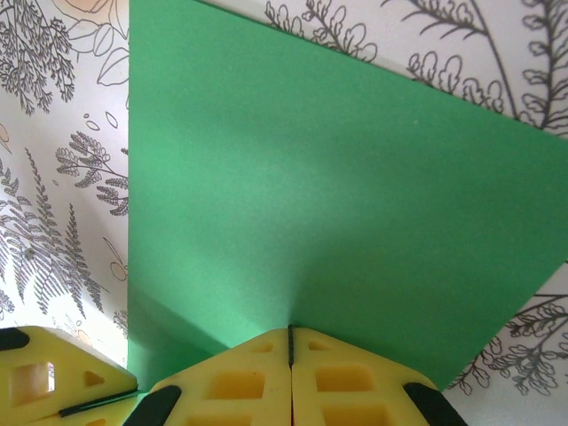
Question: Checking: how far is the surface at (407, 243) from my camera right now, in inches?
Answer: That's 2.7 in.

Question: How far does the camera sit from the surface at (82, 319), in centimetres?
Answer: Looks like 16.2 cm.

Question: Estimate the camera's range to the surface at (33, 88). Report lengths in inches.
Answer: About 4.5 in.

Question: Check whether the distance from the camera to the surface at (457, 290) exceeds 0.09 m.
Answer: nope

